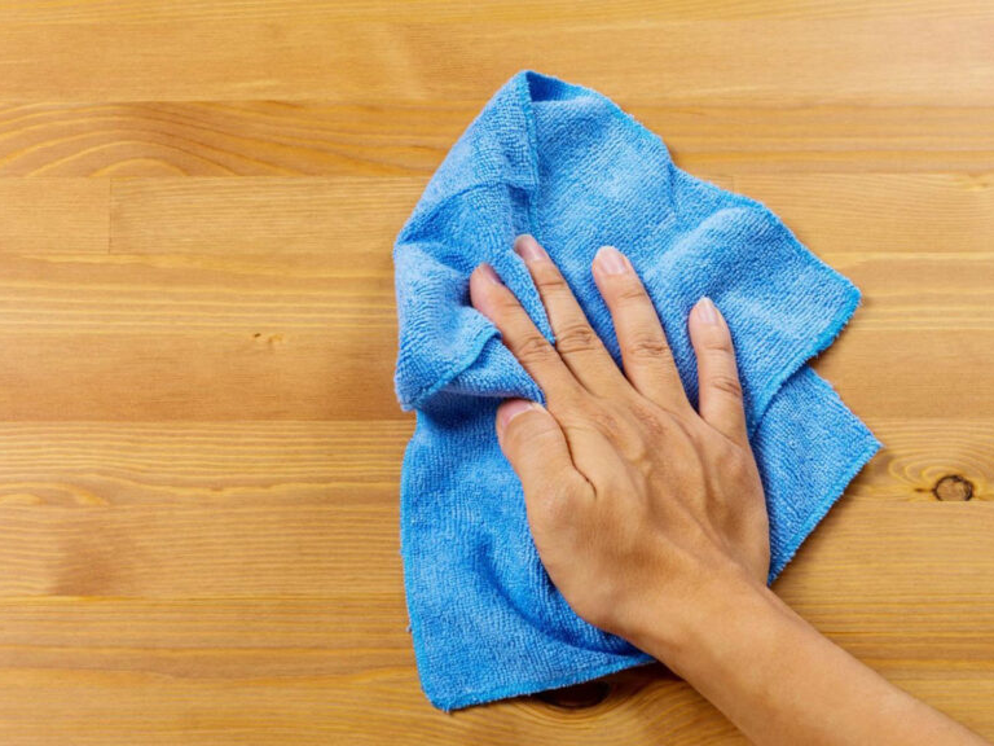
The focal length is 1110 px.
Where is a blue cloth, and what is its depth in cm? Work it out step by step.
Pixel: (467, 368)
Endpoints: (467, 702), (659, 140)
Size in pixels = √((659 − 467)² + (702 − 140)²) = 594 px
Real size ≈ 28.5 cm
Distance from the camera = focal length × real size / size in pixels = 1110 × 28.5 / 594 = 53.3 cm
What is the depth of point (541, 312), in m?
0.521
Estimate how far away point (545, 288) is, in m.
0.529
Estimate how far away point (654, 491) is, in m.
0.504
